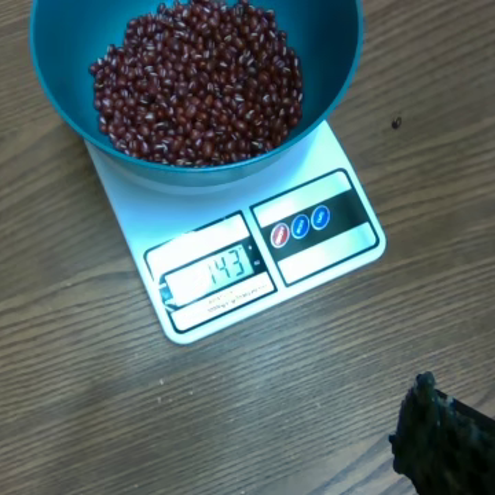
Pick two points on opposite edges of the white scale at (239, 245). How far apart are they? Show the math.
True span ≈ 15.1 cm
Edges: (130, 247), (345, 157)
Apparent span = √((345 - 130)² + (247 - 157)²) = 233 px
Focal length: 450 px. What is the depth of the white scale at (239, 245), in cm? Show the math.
Distance = focal length · true span / apparent span = 450 · 15.1 / 233 = 29.2 cm
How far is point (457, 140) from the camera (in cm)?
31.6
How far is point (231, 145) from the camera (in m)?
0.259
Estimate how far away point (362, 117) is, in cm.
32.1
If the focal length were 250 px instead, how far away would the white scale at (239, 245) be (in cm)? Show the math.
Distance = focal length · true span / apparent span = 250 · 15.1 / 233 = 16.2 cm
